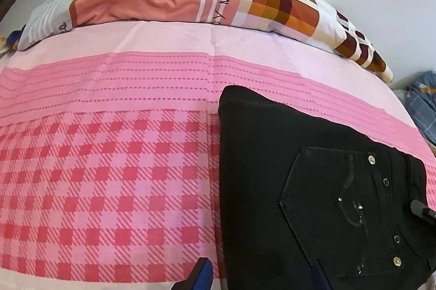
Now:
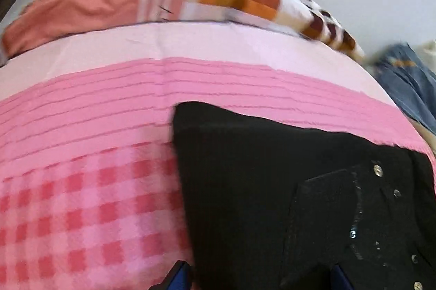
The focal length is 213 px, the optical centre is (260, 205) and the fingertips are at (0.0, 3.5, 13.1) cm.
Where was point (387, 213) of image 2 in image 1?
[375, 195]
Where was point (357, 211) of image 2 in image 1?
[346, 180]
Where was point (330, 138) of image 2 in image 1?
[333, 126]
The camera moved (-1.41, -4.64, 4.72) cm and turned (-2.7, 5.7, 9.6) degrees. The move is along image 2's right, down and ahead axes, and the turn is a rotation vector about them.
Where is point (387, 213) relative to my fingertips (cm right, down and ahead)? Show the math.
In image 1: (375, 195)
Lens distortion: too large to triangulate
Estimated depth ≈ 15.9 cm
Right of the camera ≈ 10.8 cm
Down from the camera ≈ 0.7 cm
Offset = (right, down, depth) − fingertips = (10.8, 0.7, 15.9) − (0.0, 3.5, 13.1) = (10.8, -2.8, 2.8) cm
Between the fingers? no
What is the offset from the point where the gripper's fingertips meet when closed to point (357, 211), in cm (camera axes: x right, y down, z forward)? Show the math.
In image 1: (346, 180)
Lens distortion: small
With the camera's turn undone = (346, 180) rotated by (2.7, -5.7, -9.6) degrees = (317, 159)
Shift in y = 159 − 211 = -52 px
Pixels from centre = 159 − 205 = -46 px
Depth = (focal length × move down − pixels from centre × move ahead) / shift = (213 × (-4.64) − (-46) × 4.72) / (-52) = (-988.32 − (-217.12)) / (-52) = -771.2 / (-52) = 14.8 cm
Right of the camera ≈ 7.2 cm
Down from the camera ≈ 0.4 cm
Offset = (right, down, depth) − fingertips = (7.2, 0.4, 14.8) − (0.0, 3.5, 13.1) = (7.2, -3.1, 1.7) cm
Between the fingers? no
